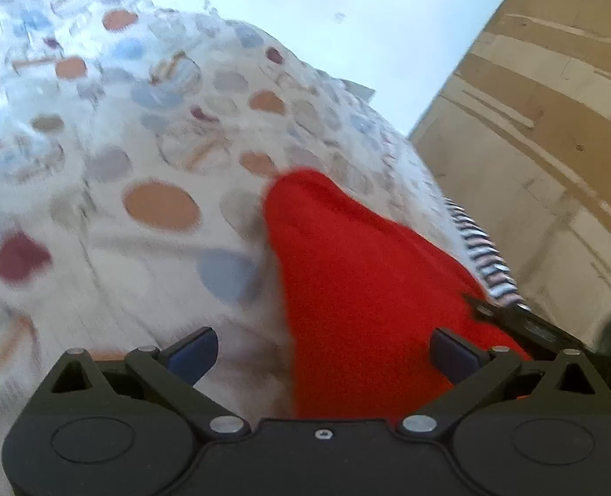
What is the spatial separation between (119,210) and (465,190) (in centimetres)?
116.9

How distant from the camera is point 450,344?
0.12 metres

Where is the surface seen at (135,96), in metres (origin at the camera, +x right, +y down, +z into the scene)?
(-0.210, -0.184, 0.333)

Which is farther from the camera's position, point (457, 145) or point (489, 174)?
point (457, 145)

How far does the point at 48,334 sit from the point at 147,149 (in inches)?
8.04

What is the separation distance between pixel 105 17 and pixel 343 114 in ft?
1.58

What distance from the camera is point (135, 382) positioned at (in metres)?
0.08

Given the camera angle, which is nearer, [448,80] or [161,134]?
[161,134]

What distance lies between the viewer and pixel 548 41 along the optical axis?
0.81 metres

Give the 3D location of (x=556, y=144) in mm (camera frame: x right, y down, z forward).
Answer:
(778, -329, 772)

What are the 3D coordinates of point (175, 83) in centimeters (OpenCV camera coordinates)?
(-18.9, -23.4, 40.3)

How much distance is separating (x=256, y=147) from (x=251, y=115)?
0.07 meters

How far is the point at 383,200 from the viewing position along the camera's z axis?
1.602ft

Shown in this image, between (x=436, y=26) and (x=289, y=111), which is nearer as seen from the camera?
(x=289, y=111)

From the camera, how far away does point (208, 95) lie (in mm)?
417

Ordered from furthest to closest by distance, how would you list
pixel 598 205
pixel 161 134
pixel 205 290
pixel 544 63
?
pixel 544 63
pixel 598 205
pixel 161 134
pixel 205 290

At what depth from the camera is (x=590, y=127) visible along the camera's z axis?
655 mm

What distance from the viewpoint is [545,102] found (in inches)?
32.42

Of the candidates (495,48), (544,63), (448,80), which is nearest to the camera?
(544,63)

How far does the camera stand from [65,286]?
153 mm

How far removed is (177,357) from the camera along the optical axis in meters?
0.10

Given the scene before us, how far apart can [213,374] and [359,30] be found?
4.775ft

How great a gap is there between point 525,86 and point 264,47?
993mm
